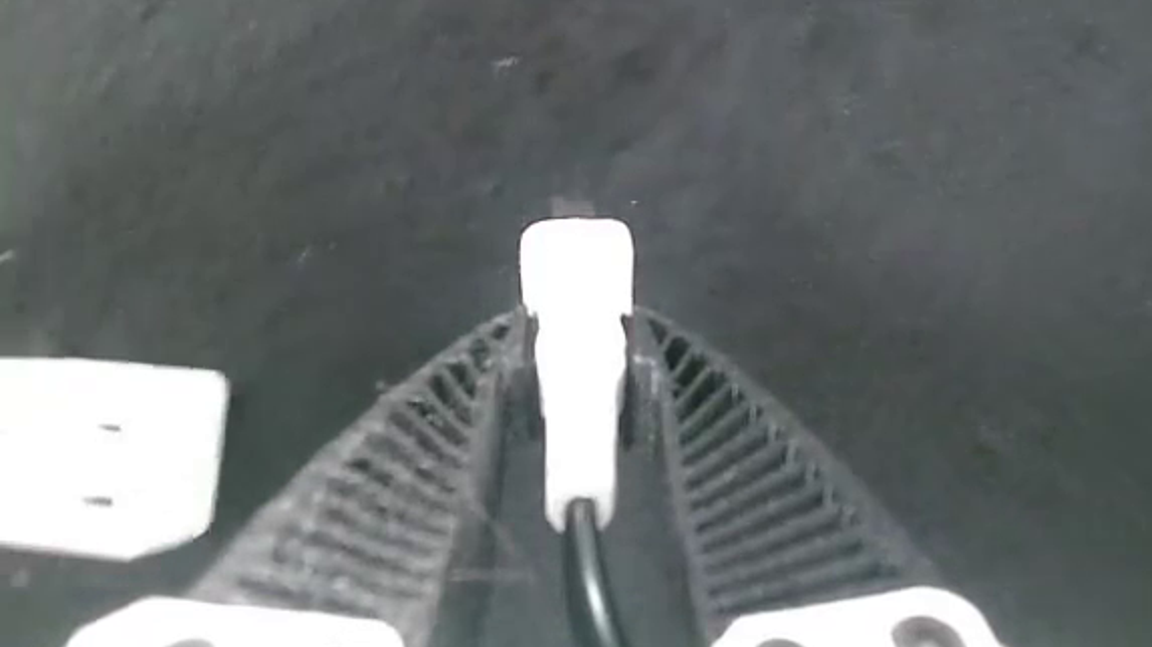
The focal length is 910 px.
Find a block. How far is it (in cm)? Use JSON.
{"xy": [101, 455], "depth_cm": 16.9}
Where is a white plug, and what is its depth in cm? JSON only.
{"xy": [576, 294], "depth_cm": 12.5}
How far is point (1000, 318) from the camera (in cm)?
16.5
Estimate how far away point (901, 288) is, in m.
0.167
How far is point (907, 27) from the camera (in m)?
0.174
